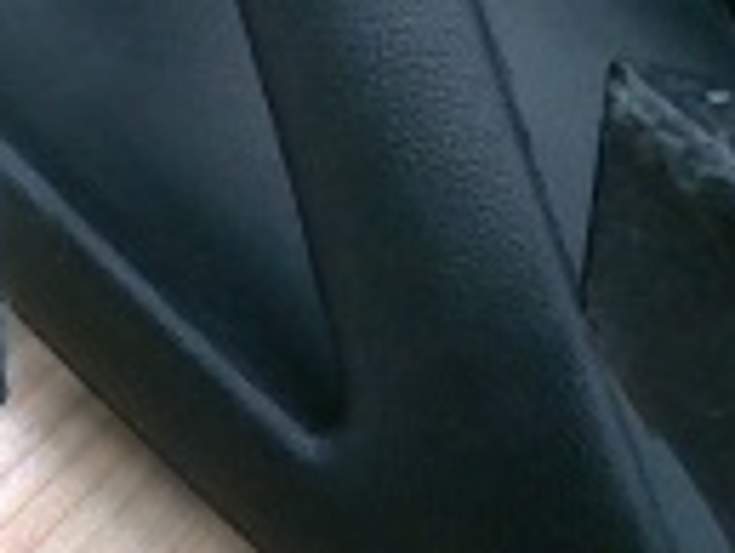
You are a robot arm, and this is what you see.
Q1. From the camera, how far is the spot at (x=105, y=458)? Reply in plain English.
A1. Looks like 6.0 in.

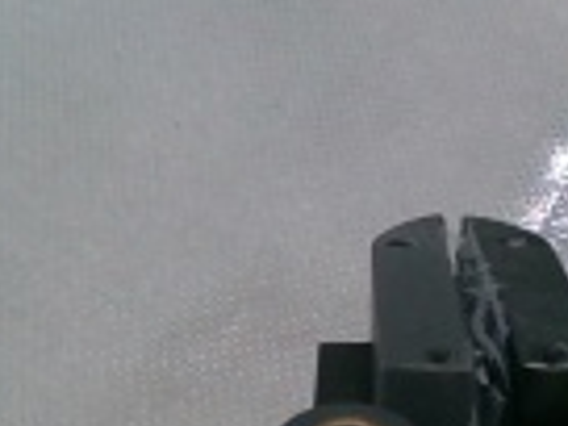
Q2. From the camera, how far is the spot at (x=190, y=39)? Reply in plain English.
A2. Looks like 6.0 in.

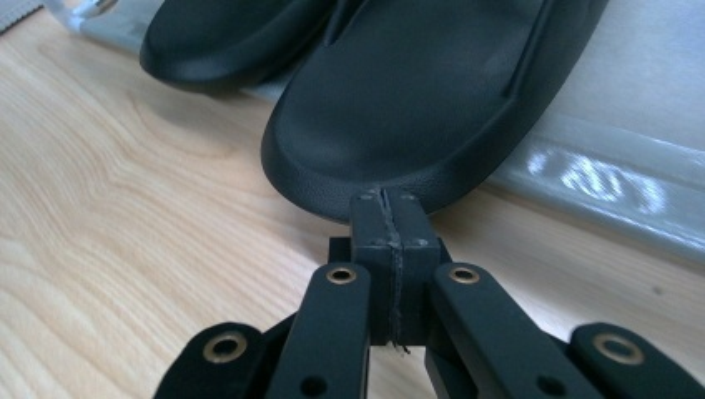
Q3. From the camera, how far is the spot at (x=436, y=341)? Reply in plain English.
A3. Looks like 2.9 in.

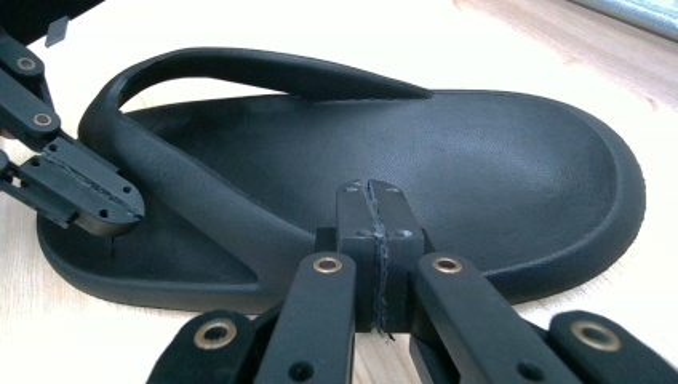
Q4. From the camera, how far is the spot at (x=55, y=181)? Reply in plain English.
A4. Looks like 4.8 in.

